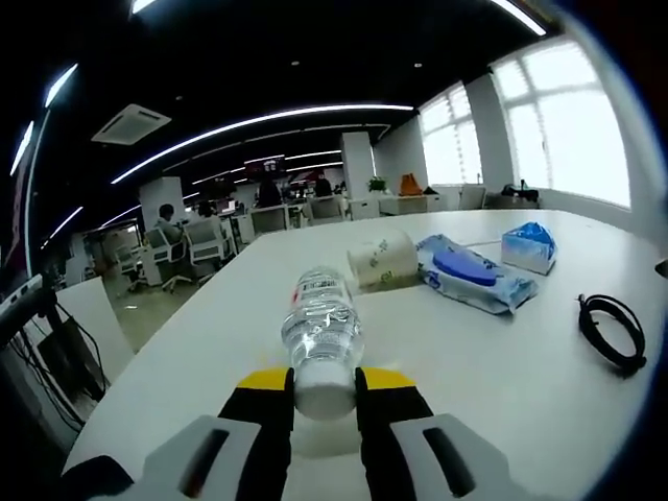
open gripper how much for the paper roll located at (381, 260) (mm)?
60 mm
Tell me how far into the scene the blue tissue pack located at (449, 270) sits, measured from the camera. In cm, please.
26.3 cm
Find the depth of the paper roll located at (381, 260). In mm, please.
283 mm
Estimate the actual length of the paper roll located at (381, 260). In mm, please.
91 mm
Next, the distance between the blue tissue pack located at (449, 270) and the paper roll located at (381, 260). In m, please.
0.094 m
